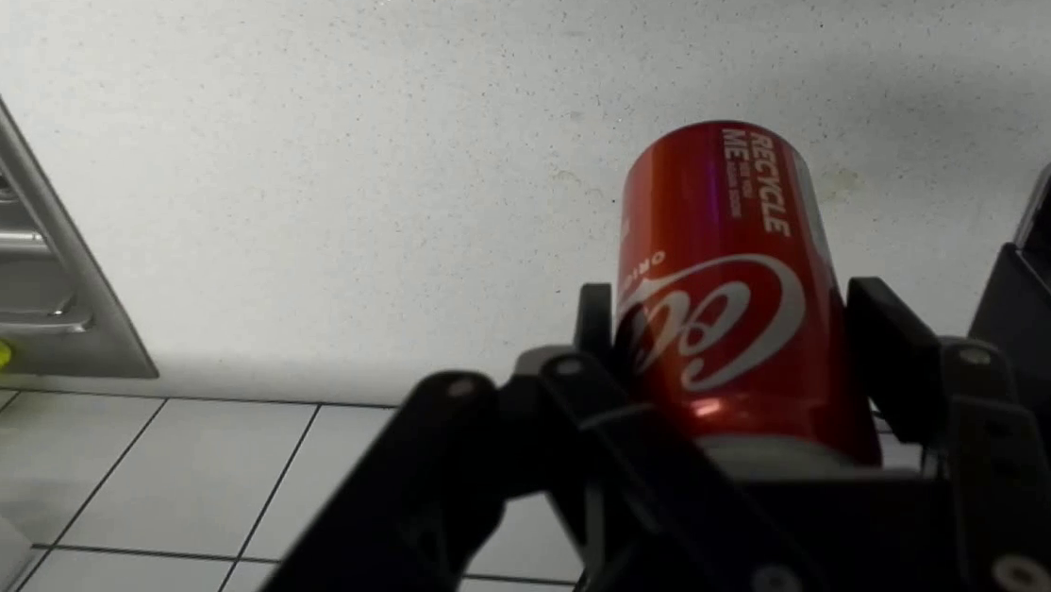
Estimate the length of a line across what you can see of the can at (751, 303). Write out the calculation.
Actual size ≈ 4.9 cm
Opposite edges: (633, 334), (836, 281)
Apparent size = √((836 − 633)² + (334 − 281)²) = 210 px
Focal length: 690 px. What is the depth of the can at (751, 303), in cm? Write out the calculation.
Distance = focal length × actual size ÷ apparent size = 690 × 4.9 ÷ 210 = 16.1 cm
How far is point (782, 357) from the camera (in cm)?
13.3
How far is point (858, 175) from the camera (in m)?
0.607
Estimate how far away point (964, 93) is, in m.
0.556
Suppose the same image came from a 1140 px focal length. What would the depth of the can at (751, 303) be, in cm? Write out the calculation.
Distance = focal length × actual size ÷ apparent size = 1140 × 4.9 ÷ 210 = 26.6 cm
